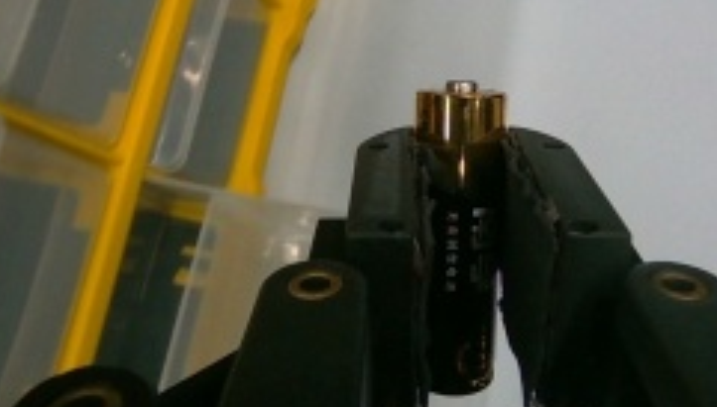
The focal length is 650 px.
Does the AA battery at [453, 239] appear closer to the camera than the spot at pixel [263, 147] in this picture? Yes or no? Yes
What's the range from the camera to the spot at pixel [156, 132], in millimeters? Estimated at 278 mm.
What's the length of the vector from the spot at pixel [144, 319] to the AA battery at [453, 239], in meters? Roughly 0.301 m in a straight line.
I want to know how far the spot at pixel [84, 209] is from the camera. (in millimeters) Depth: 255 mm.
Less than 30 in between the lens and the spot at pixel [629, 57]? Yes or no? Yes
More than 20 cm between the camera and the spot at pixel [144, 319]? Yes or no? Yes
